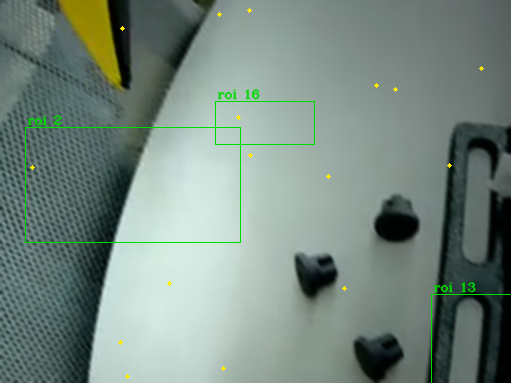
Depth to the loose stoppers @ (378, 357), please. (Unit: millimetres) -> 137 millimeters.
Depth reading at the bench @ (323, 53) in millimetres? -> 228 millimeters.
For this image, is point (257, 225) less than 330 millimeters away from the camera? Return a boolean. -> True
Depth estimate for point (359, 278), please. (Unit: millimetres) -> 164 millimeters.
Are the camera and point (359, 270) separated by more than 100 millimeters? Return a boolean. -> True
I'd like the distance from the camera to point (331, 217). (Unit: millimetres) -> 181 millimeters.
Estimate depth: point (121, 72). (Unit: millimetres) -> 151 millimeters.
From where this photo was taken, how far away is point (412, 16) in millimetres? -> 222 millimeters.
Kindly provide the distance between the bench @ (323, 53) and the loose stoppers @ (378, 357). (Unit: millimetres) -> 172 millimeters.
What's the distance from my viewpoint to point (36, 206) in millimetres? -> 230 millimeters.
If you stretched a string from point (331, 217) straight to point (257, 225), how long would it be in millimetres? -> 36 millimeters.
